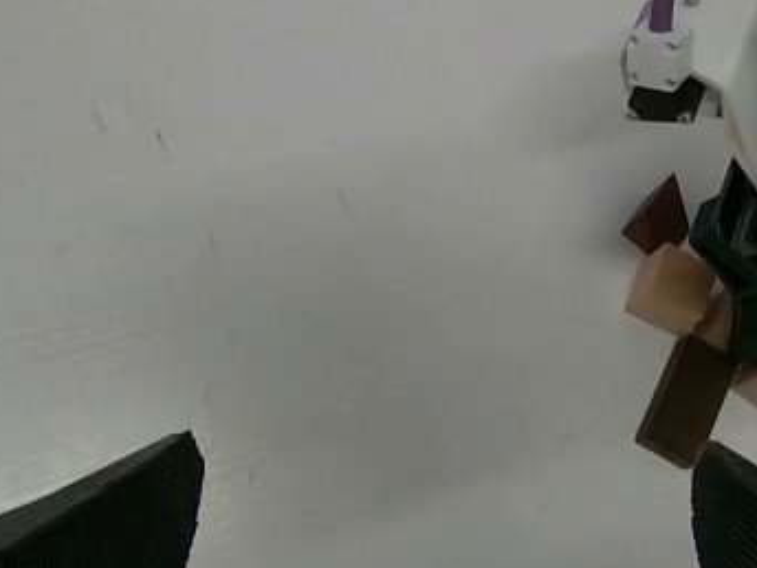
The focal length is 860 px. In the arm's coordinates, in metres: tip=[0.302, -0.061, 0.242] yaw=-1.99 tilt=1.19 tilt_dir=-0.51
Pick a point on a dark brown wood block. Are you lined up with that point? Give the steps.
Dark brown wood block: at (700, 373)
Where the gripper would land if lowered vertically: (327, 549)
Gap right in the picture ≈ 0.173 m
Gap up in the picture ≈ 0.089 m
Picture right, in the arm's axes = (cos(yaw), sin(yaw)) = (cos(-1.99), sin(-1.99)) = (-0.407, -0.913)
Picture up, in the arm's axes = (-sin(yaw), cos(yaw)) = (0.913, -0.407)
Move = gap right × picture right + gap up × picture up = 0.173 × (-0.407, -0.913) + 0.089 × (0.913, -0.407) = (0.011, -0.194) m
Goal = tip + move = (0.302, -0.061) + (0.011, -0.194) = (0.313, -0.255) m
Distance to move = √(0.011² + (-0.194)²) = 0.194 m
Lined up (within 0.02 m)? 0.194 ≥ 0.02, so no
